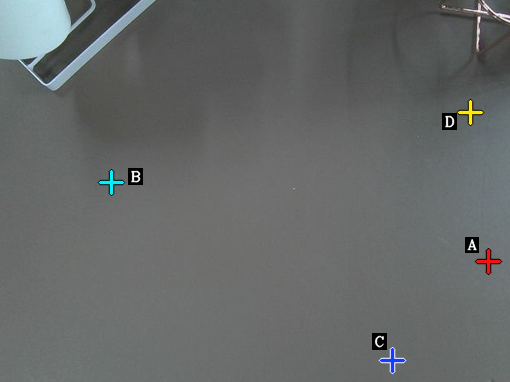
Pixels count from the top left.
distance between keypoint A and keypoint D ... 5.7 in
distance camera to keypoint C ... 13.9 in
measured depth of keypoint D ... 14.8 in
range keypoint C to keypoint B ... 12.1 in
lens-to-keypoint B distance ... 14.3 in
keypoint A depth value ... 14.3 in
